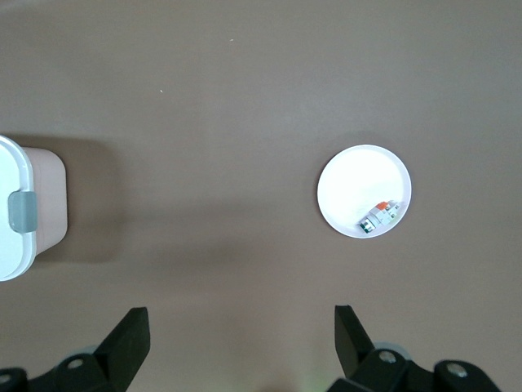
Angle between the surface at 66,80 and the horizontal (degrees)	0
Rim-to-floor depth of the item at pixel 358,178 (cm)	1.2
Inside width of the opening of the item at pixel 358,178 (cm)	17.4
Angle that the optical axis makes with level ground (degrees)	82
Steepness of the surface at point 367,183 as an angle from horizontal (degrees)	1
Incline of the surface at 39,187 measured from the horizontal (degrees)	74
